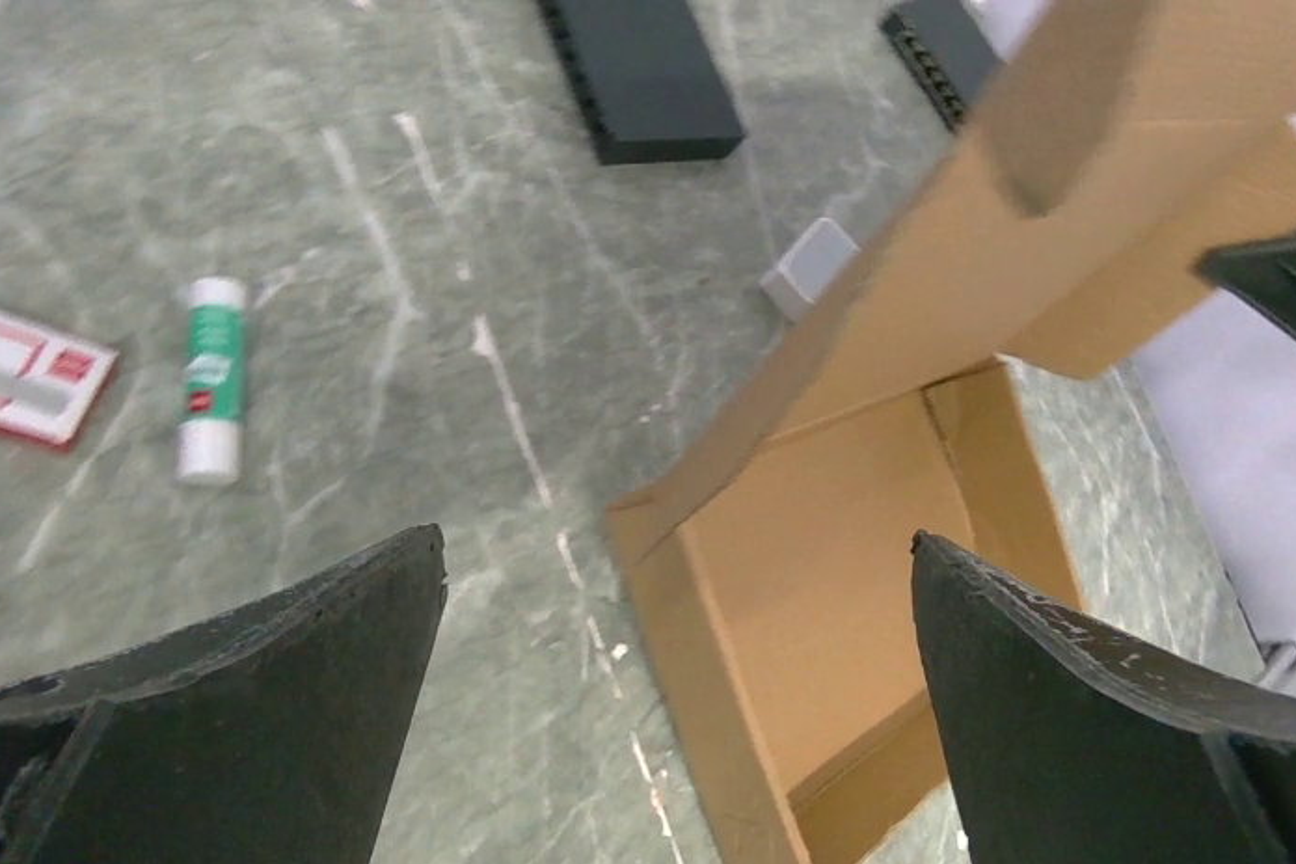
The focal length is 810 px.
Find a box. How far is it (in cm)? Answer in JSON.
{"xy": [1123, 196], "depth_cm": 32.3}
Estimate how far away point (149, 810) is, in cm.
7.1
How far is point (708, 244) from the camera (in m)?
0.492
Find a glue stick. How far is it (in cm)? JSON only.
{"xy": [213, 395], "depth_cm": 30.4}
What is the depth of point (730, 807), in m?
0.360
